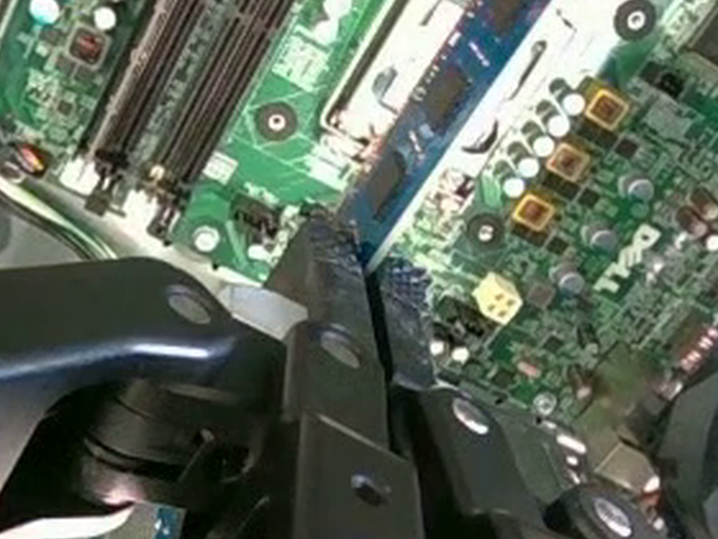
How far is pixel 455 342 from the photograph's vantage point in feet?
1.12

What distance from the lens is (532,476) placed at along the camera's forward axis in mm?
121

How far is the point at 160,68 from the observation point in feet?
0.94

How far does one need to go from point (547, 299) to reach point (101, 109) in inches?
5.94

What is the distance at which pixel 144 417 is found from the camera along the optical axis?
0.11 m

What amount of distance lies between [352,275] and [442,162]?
0.03 meters

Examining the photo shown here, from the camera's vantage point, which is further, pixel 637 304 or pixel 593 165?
pixel 637 304

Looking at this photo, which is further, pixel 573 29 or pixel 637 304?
pixel 637 304

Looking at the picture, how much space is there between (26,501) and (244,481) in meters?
0.02

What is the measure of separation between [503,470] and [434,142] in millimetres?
71

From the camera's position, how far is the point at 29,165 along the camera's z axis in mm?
294

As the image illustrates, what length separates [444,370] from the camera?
34.9 centimetres

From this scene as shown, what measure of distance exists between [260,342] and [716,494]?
0.20 m

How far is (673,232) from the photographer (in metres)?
0.33

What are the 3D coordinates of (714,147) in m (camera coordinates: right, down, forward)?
(0.106, -0.036, 0.322)

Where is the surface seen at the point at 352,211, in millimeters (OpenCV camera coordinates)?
(-1, -10, 180)

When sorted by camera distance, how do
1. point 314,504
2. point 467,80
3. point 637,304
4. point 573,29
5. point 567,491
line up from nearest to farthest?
point 314,504 → point 567,491 → point 467,80 → point 573,29 → point 637,304

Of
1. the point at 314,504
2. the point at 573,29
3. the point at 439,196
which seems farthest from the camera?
the point at 439,196

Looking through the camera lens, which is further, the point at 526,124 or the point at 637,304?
the point at 637,304

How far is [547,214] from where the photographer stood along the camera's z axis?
319 mm

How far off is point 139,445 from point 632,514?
58mm

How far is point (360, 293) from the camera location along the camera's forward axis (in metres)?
0.14

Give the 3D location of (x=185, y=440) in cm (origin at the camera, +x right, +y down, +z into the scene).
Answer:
(-1.9, 1.9, 10.9)
